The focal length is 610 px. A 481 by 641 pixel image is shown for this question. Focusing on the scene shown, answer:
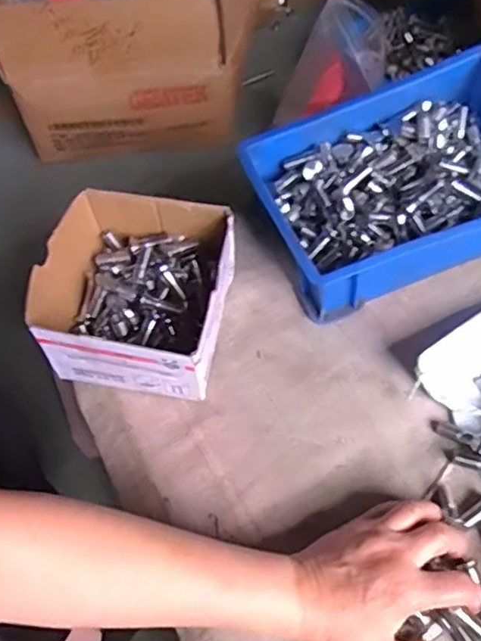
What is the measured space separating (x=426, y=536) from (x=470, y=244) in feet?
0.86

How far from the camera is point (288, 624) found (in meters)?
0.37

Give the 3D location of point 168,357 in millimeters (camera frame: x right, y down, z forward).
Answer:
(-52, 28, 448)

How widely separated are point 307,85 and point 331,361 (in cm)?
64.9

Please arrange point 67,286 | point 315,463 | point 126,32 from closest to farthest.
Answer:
point 315,463 → point 67,286 → point 126,32

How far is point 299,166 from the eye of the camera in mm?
585

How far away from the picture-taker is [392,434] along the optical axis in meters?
0.49

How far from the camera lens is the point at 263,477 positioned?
0.47 m

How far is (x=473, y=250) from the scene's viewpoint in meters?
0.55

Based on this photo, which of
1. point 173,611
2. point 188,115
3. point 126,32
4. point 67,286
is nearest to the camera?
point 173,611

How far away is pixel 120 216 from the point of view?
1.818 ft

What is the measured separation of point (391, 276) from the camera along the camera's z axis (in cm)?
53.7

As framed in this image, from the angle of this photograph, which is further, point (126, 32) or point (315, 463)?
point (126, 32)

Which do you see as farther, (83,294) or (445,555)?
(83,294)

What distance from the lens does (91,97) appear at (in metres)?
1.02

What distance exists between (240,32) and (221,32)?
0.319 ft

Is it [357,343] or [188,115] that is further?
[188,115]

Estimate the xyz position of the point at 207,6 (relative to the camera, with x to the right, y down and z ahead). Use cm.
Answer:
(-4.7, -46.4, 93.4)

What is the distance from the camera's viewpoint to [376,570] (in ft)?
1.24

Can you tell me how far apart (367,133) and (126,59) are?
55.3 centimetres

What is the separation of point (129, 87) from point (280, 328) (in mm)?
634

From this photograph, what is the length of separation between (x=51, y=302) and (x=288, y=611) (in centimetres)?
30.1

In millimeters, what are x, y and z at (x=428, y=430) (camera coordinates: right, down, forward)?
(153, 91, 489)
